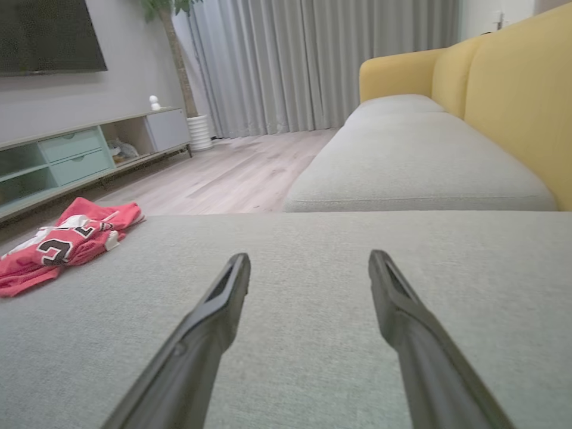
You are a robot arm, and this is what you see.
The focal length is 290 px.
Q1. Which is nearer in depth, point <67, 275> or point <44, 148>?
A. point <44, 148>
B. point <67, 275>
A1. B. point <67, 275>

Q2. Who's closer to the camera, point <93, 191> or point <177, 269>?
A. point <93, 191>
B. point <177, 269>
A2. B. point <177, 269>

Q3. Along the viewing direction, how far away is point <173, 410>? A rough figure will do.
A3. 6 centimeters

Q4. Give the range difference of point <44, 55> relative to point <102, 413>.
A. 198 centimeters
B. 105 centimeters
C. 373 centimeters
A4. A. 198 centimeters

